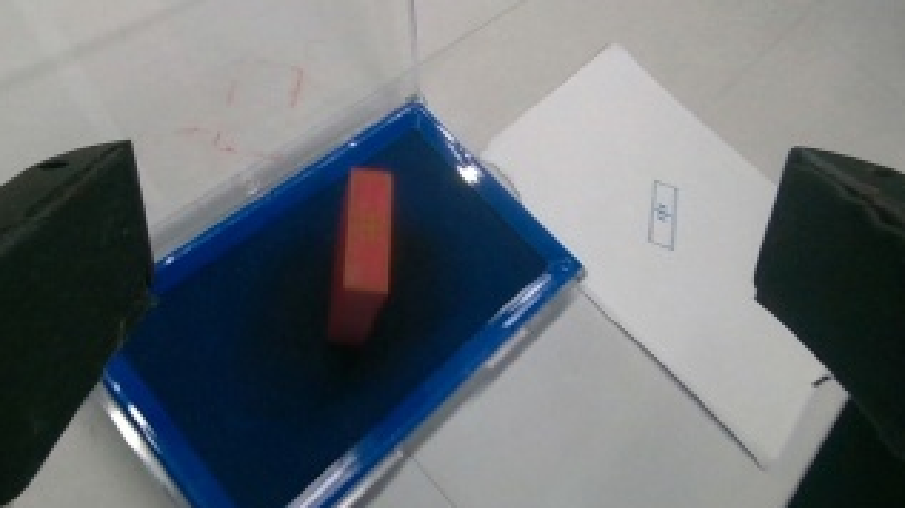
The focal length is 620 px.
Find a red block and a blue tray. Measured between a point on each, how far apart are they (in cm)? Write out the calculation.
Red block: at (366, 215), depth ≈ 14.8 cm
Blue tray: at (269, 415), depth ≈ 16.3 cm
Offset in the image plane ≈ 5.9 cm
Depth offset = 16.3 - 14.8 = 1.5 cm
Total distance = √(offset in the image plane² + depth offset²) = √(5.9² + 1.5²) = 6.1 cm
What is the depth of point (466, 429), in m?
0.187
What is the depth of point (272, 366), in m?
0.169
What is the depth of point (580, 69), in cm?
27.0
